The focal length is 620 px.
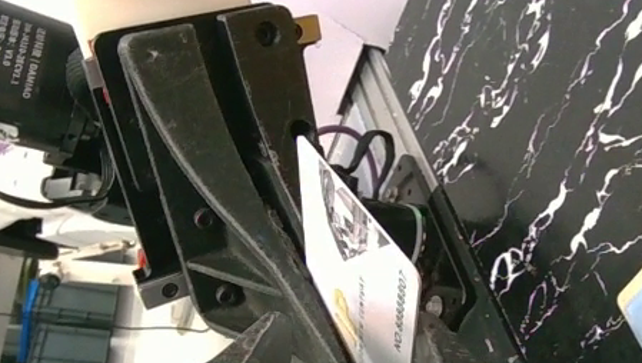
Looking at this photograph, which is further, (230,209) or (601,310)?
(601,310)

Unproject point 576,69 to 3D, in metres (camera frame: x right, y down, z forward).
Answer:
(0.159, -0.069, 0.380)

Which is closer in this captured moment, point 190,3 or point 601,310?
point 190,3

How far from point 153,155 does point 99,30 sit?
40 mm

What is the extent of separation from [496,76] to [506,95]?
24mm

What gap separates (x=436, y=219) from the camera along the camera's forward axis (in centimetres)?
50.5

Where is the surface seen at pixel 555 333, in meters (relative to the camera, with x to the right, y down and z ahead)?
(0.136, 0.088, 0.340)

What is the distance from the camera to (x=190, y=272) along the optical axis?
0.700ft

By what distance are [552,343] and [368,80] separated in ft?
1.540

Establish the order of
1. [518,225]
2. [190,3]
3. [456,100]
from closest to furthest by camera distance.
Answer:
[190,3] → [518,225] → [456,100]

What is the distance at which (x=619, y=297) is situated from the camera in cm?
29.6

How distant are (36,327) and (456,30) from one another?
260.2 cm

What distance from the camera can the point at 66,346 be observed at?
267.7 centimetres

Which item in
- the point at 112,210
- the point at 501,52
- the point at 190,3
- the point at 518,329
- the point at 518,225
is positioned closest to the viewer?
the point at 190,3

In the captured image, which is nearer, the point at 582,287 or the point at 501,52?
the point at 582,287

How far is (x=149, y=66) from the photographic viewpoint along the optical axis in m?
0.191

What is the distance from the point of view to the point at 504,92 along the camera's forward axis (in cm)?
45.4

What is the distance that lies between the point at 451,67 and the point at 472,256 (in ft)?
0.603

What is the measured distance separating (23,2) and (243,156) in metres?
0.573

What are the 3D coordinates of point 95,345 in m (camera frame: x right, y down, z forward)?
(-0.969, 0.710, 2.703)

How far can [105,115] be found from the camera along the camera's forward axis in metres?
0.212

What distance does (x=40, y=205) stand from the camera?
391 mm

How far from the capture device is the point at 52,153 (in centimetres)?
27.7
